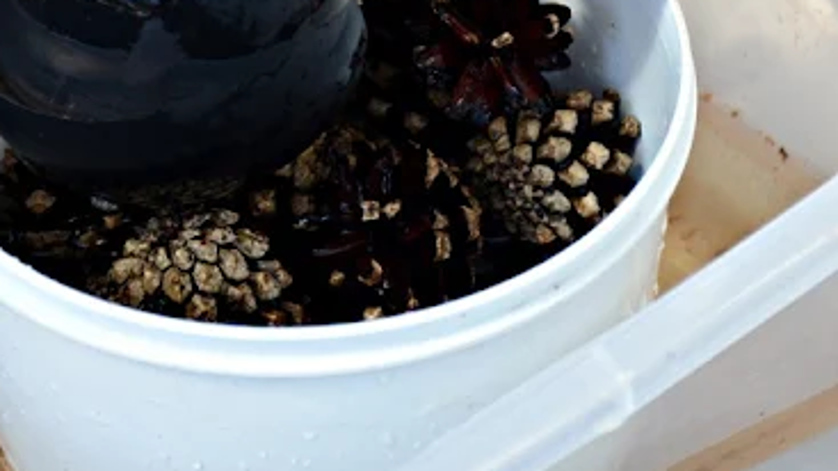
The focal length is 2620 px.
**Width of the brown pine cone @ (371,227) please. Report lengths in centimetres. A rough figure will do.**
I'd estimate 6 cm.

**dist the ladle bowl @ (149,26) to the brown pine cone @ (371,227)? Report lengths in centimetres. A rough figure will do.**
Roughly 8 cm in a straight line.

